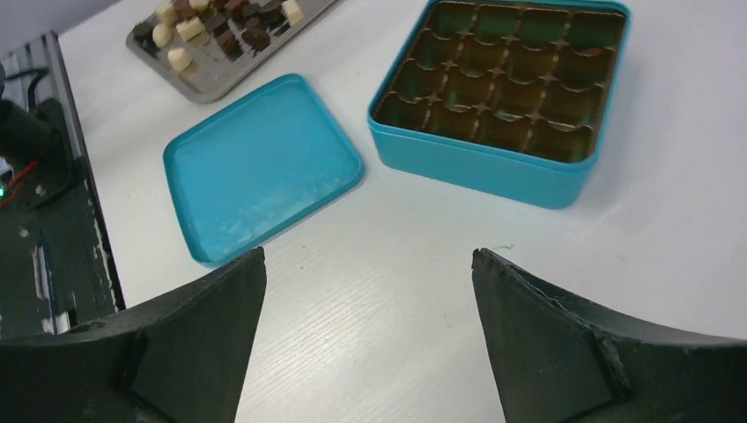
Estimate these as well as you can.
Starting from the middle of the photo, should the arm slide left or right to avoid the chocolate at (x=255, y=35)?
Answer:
right
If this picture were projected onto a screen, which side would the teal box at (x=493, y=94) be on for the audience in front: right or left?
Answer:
right
